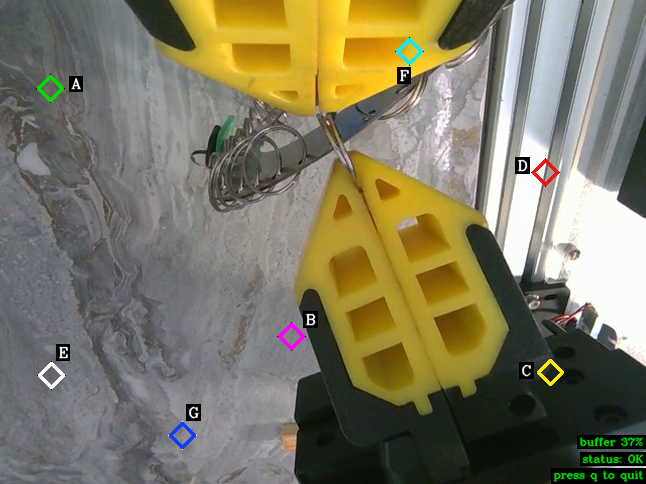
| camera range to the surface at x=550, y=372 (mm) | 109 |
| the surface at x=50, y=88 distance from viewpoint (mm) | 228 |
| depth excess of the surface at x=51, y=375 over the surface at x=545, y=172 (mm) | 84 |
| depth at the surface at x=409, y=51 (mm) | 66 |
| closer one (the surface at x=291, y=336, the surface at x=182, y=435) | surface at x=291, y=336 |
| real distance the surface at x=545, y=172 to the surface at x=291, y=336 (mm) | 239 |
